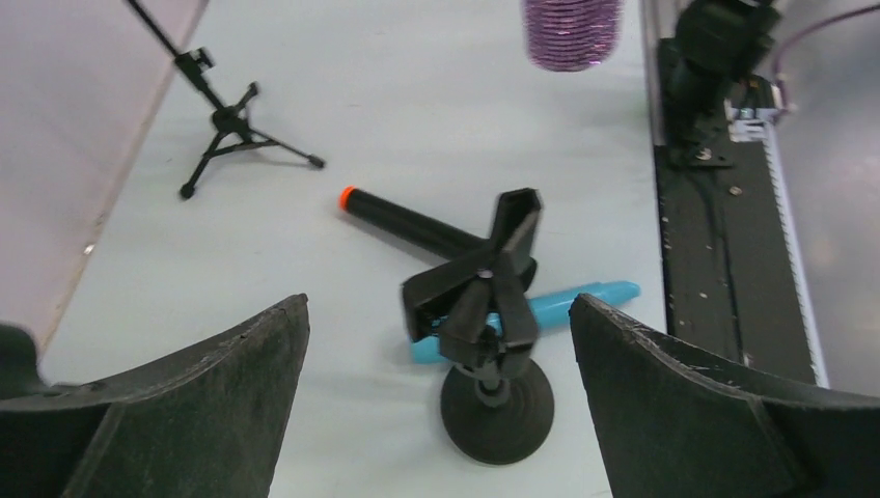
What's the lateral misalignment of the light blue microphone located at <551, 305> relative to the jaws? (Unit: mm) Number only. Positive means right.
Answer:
+110
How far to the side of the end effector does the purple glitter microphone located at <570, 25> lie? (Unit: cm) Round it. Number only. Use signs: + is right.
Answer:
+5
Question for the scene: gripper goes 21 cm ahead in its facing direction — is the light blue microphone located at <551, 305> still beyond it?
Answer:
No.
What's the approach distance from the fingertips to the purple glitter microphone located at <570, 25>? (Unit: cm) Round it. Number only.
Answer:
9
